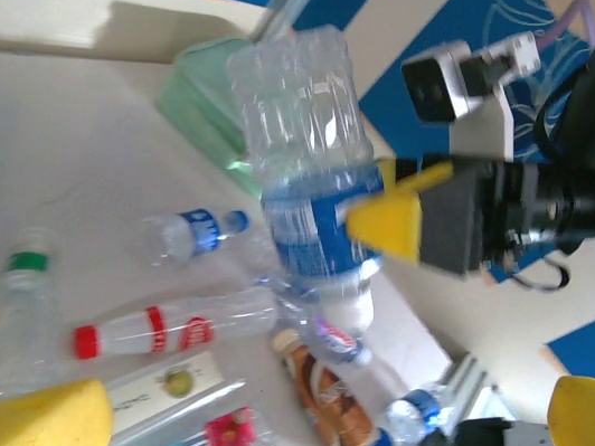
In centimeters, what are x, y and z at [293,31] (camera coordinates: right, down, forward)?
(-0.6, -37.4, 87.3)

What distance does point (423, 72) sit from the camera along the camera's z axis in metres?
0.258

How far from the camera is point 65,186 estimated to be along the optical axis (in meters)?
0.518

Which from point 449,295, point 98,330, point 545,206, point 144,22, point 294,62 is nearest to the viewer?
point 294,62

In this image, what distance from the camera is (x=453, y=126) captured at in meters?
0.282

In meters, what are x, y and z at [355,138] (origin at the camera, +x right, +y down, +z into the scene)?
(0.029, -0.043, 0.223)

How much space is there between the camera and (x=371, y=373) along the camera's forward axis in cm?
61.6

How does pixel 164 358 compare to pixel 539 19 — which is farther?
pixel 539 19

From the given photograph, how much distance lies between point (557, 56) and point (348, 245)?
584 mm

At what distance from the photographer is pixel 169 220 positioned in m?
0.503

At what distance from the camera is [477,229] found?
0.225 metres

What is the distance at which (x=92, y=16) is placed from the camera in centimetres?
64.5

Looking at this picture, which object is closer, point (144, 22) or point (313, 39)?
point (313, 39)

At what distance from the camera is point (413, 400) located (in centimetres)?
56.2

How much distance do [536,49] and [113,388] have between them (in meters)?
0.387

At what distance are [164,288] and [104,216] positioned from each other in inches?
4.38

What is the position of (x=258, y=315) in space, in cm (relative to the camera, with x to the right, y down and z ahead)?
(-4.3, 10.5, 49.6)

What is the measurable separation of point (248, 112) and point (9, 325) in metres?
0.290

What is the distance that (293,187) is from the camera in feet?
0.726

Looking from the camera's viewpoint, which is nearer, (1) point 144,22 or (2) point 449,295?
(1) point 144,22

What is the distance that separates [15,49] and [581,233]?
702 millimetres

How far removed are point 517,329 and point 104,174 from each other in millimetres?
689

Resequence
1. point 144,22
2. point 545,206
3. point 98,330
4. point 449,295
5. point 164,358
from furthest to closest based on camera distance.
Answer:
point 449,295, point 144,22, point 164,358, point 98,330, point 545,206
